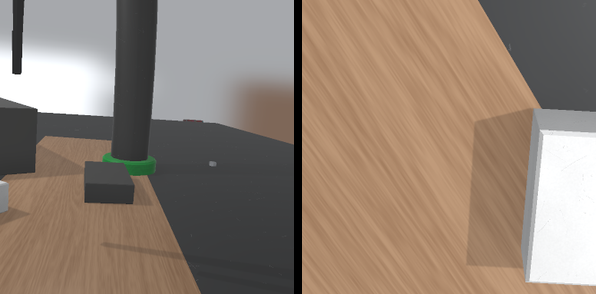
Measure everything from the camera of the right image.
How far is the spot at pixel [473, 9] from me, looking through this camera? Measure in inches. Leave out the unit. 9.7
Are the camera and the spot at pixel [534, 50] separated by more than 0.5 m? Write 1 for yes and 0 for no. 0
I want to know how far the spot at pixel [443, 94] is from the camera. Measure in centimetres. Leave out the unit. 25.7
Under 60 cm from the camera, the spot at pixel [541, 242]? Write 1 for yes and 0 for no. 1
